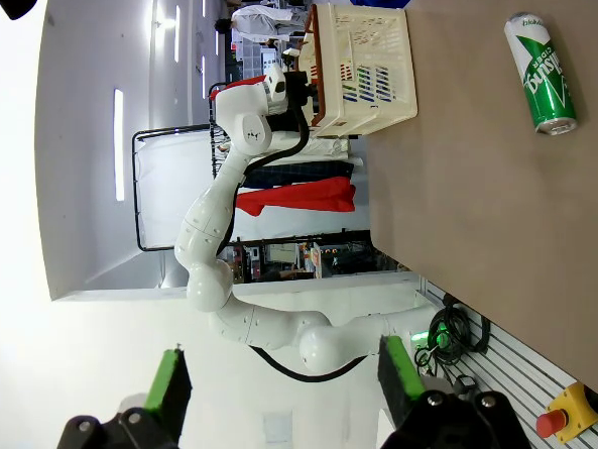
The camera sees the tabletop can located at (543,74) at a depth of 0.29 m.
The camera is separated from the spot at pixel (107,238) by 2.90 m.
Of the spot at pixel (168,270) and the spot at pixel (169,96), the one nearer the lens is the spot at pixel (168,270).
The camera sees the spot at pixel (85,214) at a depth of 2.50 m.
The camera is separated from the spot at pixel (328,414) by 1.94 m.
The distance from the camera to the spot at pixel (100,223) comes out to 2.78 m.
